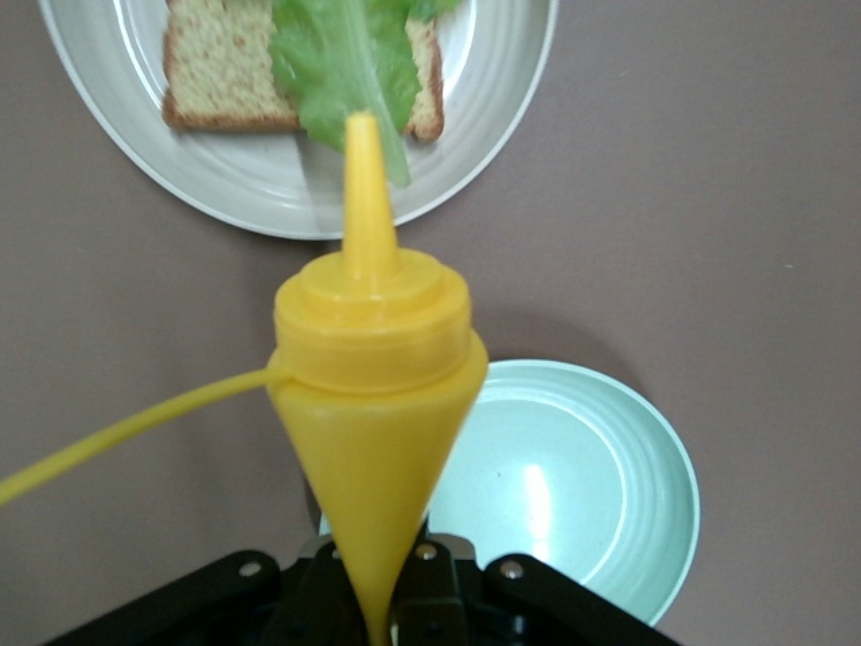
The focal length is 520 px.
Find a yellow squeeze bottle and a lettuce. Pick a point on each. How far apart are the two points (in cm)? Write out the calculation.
Yellow squeeze bottle: pixel (381, 353), depth ~ 9.7 cm
Lettuce: pixel (342, 53), depth ~ 19.1 cm
Offset in the image plane ~ 10.9 cm
Depth offset = 19.1 - 9.7 = 9.4 cm
Total distance = sqrt(offset in the image plane**2 + depth offset**2) = sqrt(10.9**2 + 9.4**2) = 14.4 cm
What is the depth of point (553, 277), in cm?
26.5
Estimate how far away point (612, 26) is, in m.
0.240
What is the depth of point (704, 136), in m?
0.256
